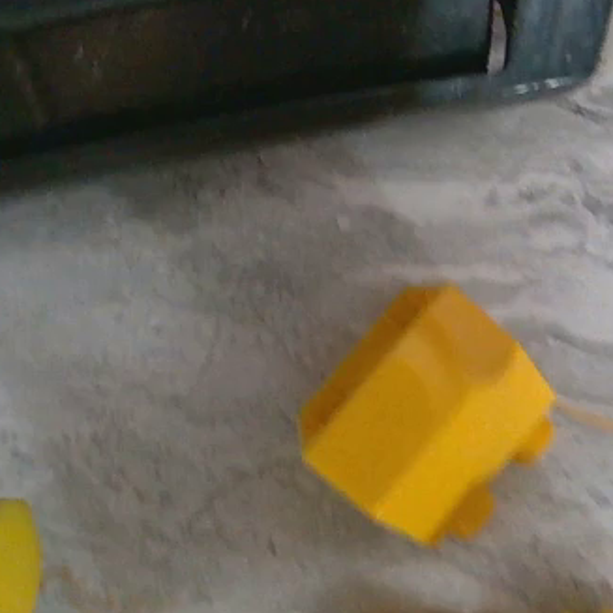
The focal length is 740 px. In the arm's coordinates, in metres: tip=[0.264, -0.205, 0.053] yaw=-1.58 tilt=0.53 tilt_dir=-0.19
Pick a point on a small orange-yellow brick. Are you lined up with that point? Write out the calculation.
Small orange-yellow brick: at (426, 411)
Going straight down, the gripper lands at: (345, 526)
Offset right in the picture: about 0.011 m
Offset up in the picture: about 0.015 m
Picture right, in the arm's axes = (cos(yaw), sin(yaw)) = (cos(-1.58), sin(-1.58)) = (-0.009, -1.000)
Picture up, in the arm's axes = (-sin(yaw), cos(yaw)) = (1.000, -0.009)
Move = offset right * picture right + offset up * picture up = 0.011 * (-0.009, -1.000) + 0.015 * (1.000, -0.009) = (0.015, -0.011) m
Target = tip + move = (0.264, -0.205) + (0.015, -0.011) = (0.279, -0.216) m
Distance to move = sqrt(0.015^2 + (-0.011)^2) = 0.019 m
Lined up (within 0.02 m)? 0.019 < 0.02, so yes
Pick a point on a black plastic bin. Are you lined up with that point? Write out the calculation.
Black plastic bin: at (147, 47)
Going straight down, the gripper lands at: (345, 526)
Offset right in the picture: about -0.026 m
Offset up in the picture: about 0.061 m
Picture right, in the arm's axes = (cos(yaw), sin(yaw)) = (cos(-1.58), sin(-1.58)) = (-0.009, -1.000)
Picture up, in the arm's axes = (-sin(yaw), cos(yaw)) = (1.000, -0.009)
Move = offset right * picture right + offset up * picture up = -0.026 * (-0.009, -1.000) + 0.061 * (1.000, -0.009) = (0.061, 0.025) m
Target = tip + move = (0.264, -0.205) + (0.061, 0.025) = (0.325, -0.180) m
Distance to move = sqrt(0.061^2 + 0.025^2) = 0.066 m
Lined up (within 0.02 m)? 0.066 >= 0.02, so no
